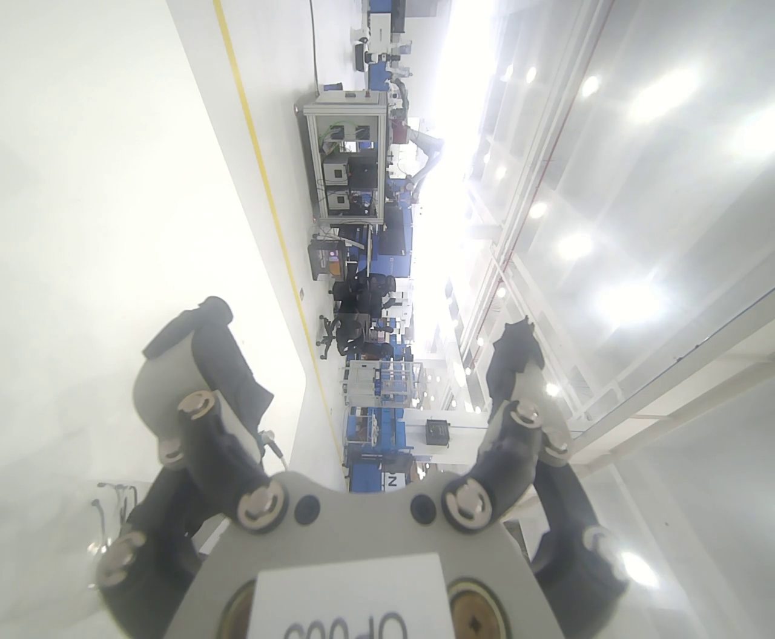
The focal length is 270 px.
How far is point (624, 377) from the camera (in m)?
3.455
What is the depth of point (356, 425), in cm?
582.8
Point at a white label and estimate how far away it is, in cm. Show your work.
Location: (372, 598)
Edges: (254, 596), (447, 596)
Apparent span = 447 - 254 = 193 px
True span ~ 3.8 cm
Distance = focal length * true span / apparent span = 270 * 3.8 / 193 = 5.3 cm
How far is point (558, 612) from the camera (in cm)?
6.3
